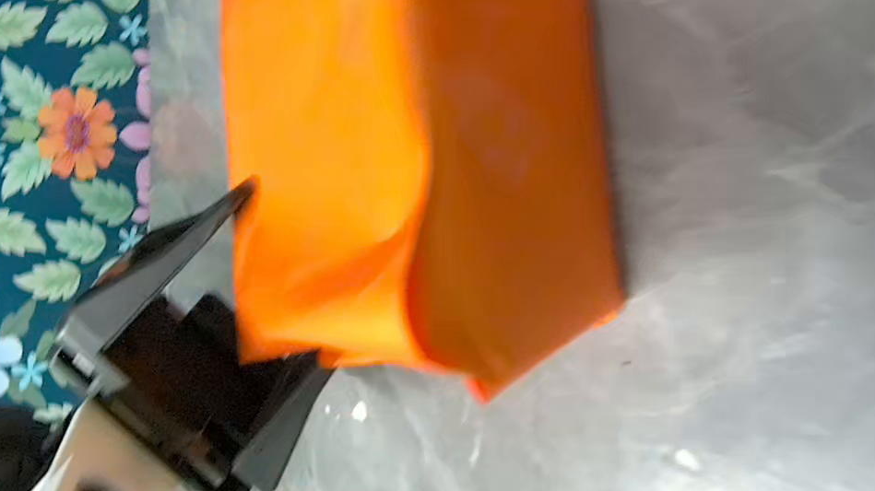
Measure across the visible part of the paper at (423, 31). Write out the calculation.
Physical size ≈ 13.1 cm
Opposite edges: (222, 43), (594, 21)
Apparent size = √((594 - 222)² + (43 - 21)²) = 373 px
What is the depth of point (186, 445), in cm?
25.7
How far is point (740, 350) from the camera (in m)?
0.151
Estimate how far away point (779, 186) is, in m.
0.143
